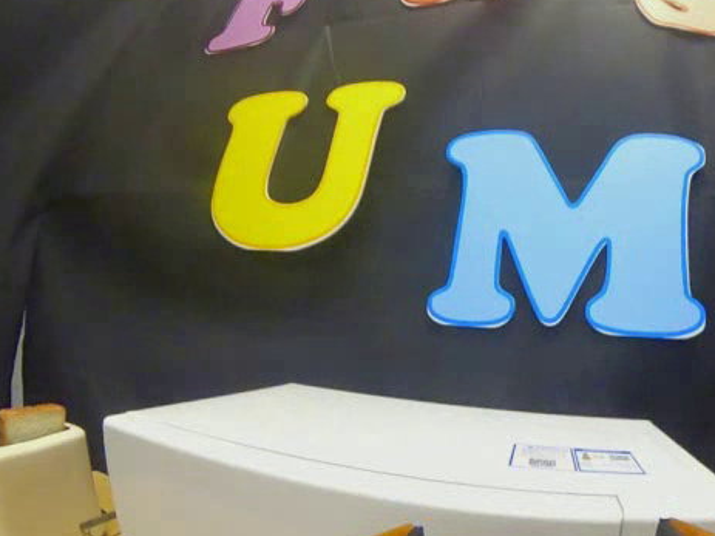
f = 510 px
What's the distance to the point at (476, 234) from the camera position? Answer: roughly 63.3 centimetres
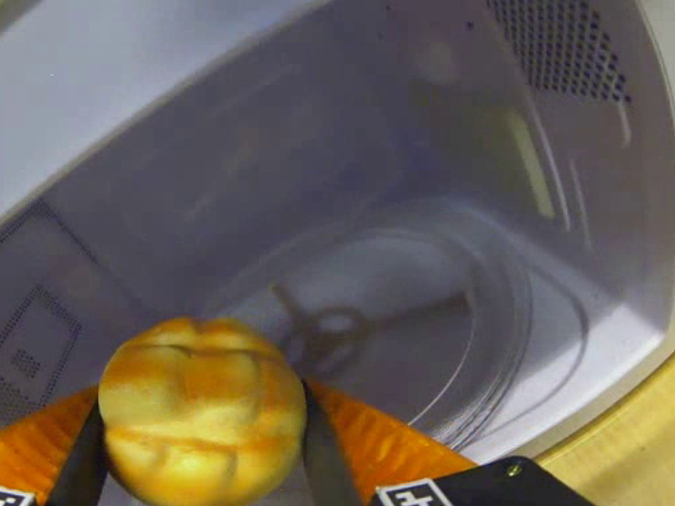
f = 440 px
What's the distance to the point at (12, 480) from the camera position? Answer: roughly 6.3 centimetres
